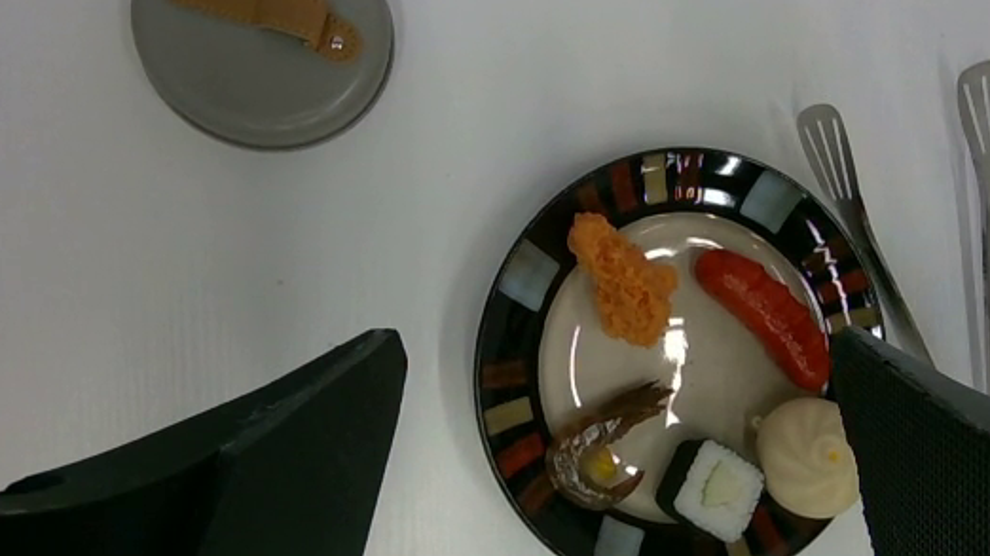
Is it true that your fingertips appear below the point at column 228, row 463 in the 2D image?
No.
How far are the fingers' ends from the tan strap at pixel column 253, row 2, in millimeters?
The distance from the fingertips to the tan strap at pixel column 253, row 2 is 259mm.
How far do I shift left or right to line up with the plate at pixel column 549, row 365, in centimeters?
In the left-right direction, the plate at pixel column 549, row 365 is displaced from the claw by 3.0cm left.
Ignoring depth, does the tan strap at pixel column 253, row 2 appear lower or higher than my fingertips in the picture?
In the picture, the tan strap at pixel column 253, row 2 appears higher than the fingertips.
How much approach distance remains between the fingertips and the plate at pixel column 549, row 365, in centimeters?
Depth-wise, along the approach, the plate at pixel column 549, row 365 lies in front of the fingers by 10.9cm.
